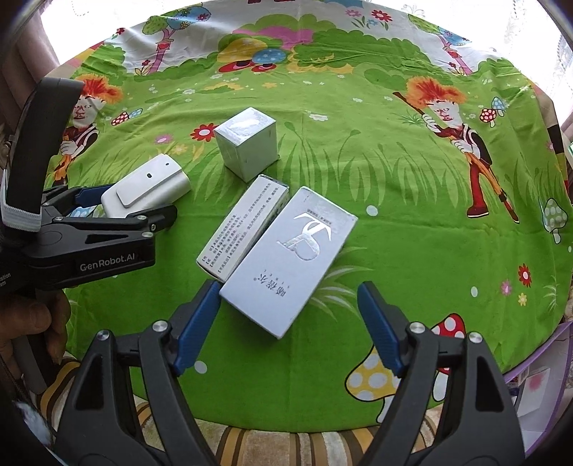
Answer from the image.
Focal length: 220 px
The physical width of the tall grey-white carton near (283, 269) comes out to 0.041 m.
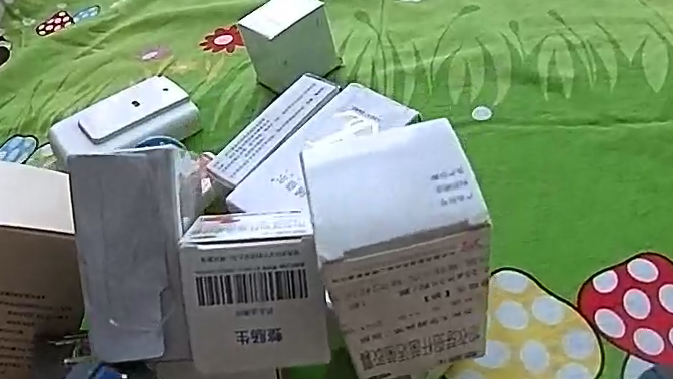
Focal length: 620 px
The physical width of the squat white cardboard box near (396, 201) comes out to 0.039 m.
